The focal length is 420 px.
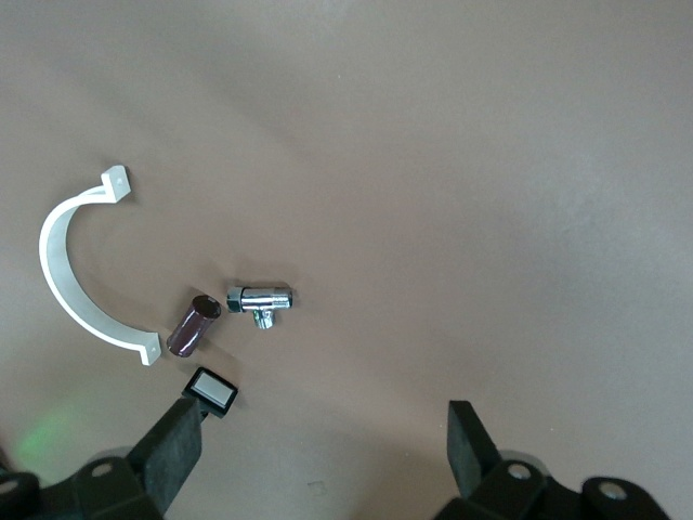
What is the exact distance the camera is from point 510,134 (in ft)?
1.040

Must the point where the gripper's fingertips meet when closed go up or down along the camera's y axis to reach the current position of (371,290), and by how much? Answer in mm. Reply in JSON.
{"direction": "up", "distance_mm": 38}

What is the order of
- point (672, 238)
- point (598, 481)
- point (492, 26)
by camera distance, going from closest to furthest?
point (598, 481) < point (492, 26) < point (672, 238)

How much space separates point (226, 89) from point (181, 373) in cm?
29.9

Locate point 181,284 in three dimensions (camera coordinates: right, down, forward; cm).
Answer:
(-16.4, 1.9, 40.6)

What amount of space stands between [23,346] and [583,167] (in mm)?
586

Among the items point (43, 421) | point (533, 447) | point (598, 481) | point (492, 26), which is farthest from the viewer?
point (43, 421)

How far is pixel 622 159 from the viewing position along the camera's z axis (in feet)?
1.035

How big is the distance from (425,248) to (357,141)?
0.351 feet

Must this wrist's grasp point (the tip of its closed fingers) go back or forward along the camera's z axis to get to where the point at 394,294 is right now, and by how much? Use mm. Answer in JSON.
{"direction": "forward", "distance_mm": 221}

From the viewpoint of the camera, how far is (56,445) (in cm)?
53.0

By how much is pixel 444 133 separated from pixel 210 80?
186 millimetres

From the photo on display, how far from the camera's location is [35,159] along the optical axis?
36.8 centimetres

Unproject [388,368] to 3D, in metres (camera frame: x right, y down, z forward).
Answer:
(0.038, 0.105, 0.422)

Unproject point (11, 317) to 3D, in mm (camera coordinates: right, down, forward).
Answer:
(-365, 57, 448)

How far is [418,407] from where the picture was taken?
0.439 meters

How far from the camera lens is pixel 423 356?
411mm

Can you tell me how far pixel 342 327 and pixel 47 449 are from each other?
0.439 metres

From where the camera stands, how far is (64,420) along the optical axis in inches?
20.01

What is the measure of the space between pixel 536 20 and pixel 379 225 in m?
0.185

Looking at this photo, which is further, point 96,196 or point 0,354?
point 0,354

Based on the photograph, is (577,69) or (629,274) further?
(629,274)

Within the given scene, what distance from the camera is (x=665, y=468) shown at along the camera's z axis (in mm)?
438

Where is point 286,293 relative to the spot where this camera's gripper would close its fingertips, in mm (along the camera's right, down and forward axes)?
(-48, -36, 223)

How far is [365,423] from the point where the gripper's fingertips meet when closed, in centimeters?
31.3

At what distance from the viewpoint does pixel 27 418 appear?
0.514 metres

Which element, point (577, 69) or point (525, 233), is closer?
point (577, 69)
